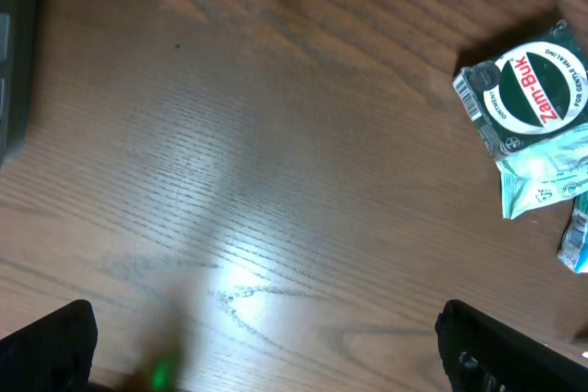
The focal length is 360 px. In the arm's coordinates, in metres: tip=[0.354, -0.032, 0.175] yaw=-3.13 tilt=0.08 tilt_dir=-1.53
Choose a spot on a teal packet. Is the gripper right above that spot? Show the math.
Teal packet: pixel (583, 254)
Going straight down, the gripper lands at: (262, 152)
Error right in the picture: about 0.242 m
Error up in the picture: about -0.069 m
Picture right, in the arm's axes = (cos(yaw), sin(yaw)) = (cos(-3.13), sin(-3.13)) = (-1.000, -0.012)
Picture up, in the arm's axes = (-sin(yaw), cos(yaw)) = (0.012, -1.000)
Move = error right * picture right + error up * picture up = 0.242 * (-1.000, -0.012) + (-0.069) * (0.012, -1.000) = (-0.243, 0.066) m
Goal = tip + move = (0.354, -0.032) + (-0.243, 0.066) = (0.111, 0.034) m
Distance to move = sqrt((-0.243)^2 + 0.066^2) = 0.252 m
Lined up (within 0.02 m)? 0.252 >= 0.02, so no
